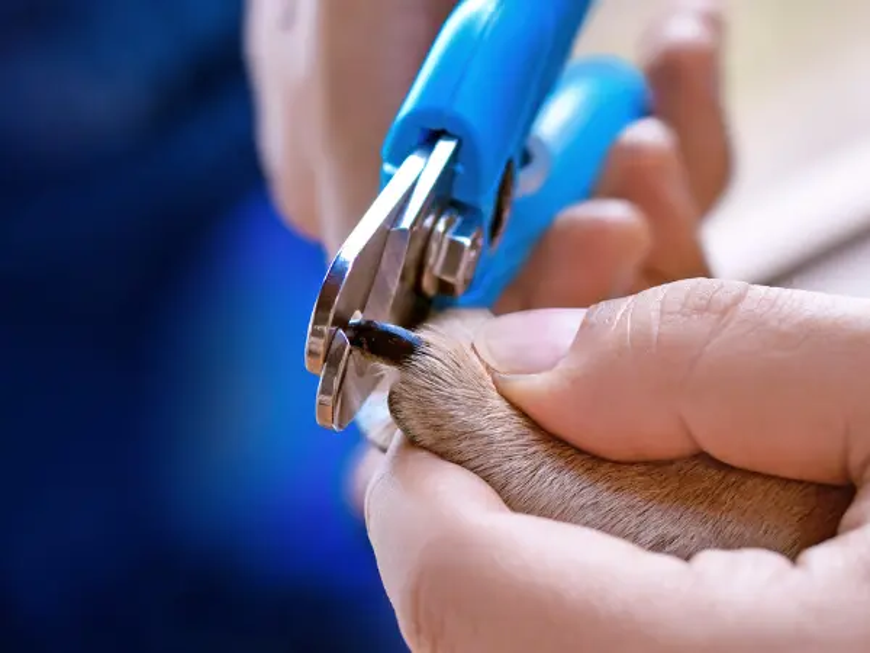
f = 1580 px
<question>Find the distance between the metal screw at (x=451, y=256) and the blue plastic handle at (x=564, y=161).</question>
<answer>49 mm</answer>
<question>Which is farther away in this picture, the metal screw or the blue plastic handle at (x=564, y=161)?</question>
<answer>The blue plastic handle</answer>
